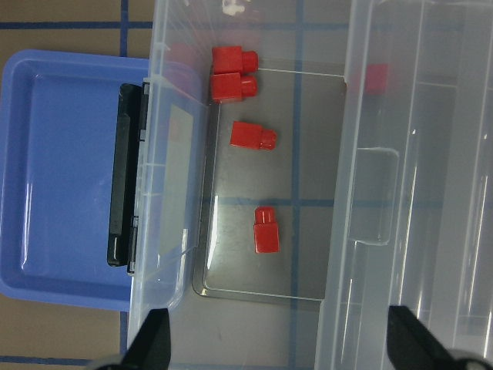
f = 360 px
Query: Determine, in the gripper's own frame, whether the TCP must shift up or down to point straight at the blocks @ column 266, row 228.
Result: down
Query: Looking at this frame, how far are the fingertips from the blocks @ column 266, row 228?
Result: ~11.5 inches
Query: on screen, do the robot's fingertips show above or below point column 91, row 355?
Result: above
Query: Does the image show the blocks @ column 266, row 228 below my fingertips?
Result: no
